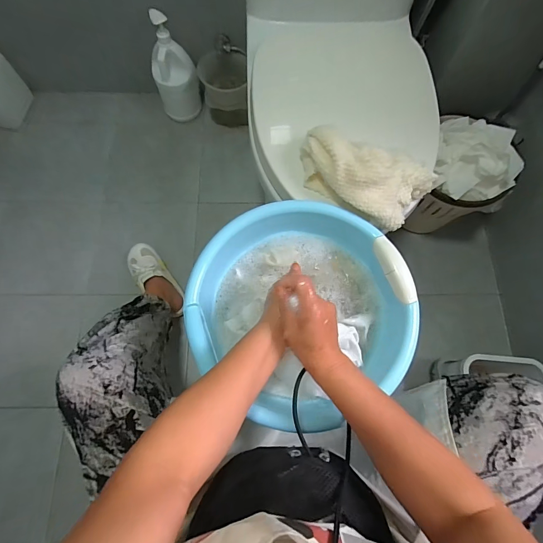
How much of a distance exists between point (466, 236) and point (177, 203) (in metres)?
0.932

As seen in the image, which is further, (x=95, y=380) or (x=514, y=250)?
(x=514, y=250)

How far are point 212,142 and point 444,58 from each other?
71.3 centimetres

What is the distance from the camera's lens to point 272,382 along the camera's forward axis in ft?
1.698

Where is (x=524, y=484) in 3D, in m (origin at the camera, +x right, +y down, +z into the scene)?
(0.298, 0.250, 0.387)

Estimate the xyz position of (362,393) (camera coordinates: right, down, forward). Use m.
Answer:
(0.104, 0.140, 0.377)

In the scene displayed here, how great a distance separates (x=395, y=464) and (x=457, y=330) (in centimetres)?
77.3

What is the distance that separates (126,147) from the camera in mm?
1083

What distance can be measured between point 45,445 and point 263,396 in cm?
72.9

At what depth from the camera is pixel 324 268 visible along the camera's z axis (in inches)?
22.56

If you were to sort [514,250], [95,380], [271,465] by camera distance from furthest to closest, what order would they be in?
1. [514,250]
2. [95,380]
3. [271,465]

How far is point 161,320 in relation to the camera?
76.7 cm

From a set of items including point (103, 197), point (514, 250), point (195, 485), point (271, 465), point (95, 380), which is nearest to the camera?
point (195, 485)

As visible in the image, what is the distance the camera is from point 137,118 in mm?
1128

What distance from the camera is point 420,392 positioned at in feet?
1.777

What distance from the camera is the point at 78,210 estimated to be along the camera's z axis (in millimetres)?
1002

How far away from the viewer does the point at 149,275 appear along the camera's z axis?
86.6 centimetres

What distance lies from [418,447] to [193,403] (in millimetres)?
233

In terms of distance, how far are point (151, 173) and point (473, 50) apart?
0.933 meters

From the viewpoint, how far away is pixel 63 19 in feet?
3.300

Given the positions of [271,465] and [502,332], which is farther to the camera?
[502,332]

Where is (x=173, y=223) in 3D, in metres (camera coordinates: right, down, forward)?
(-0.313, -0.151, 1.045)

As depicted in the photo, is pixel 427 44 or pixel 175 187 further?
pixel 175 187
